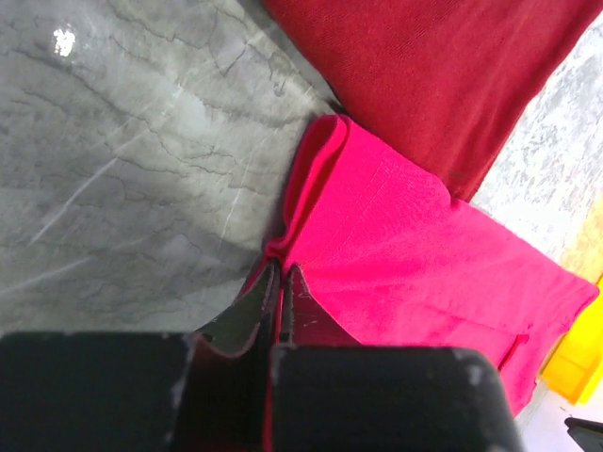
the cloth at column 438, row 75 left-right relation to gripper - Right
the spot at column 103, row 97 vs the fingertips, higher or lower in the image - Higher
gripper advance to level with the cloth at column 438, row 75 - 48mm
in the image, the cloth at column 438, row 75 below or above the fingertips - Above
